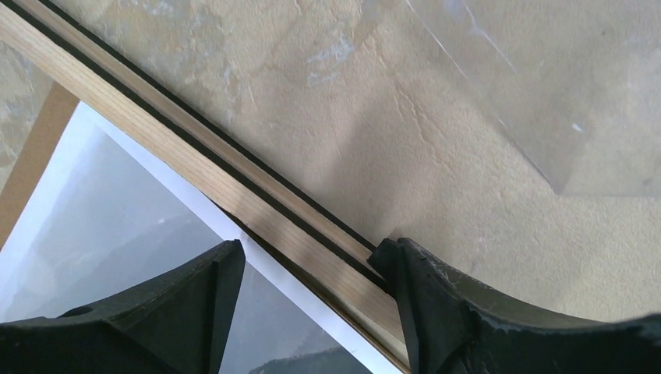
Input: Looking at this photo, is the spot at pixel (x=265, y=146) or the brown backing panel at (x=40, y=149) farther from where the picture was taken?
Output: the brown backing panel at (x=40, y=149)
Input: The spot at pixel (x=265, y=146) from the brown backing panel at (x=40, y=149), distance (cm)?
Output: 12.4 cm
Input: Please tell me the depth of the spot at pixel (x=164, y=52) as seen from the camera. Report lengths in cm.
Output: 14.6 cm
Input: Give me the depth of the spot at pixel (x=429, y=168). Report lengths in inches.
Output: 5.4 in
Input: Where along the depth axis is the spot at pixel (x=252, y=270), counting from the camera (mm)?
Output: 164 mm
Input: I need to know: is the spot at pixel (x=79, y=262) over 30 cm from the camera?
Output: nope
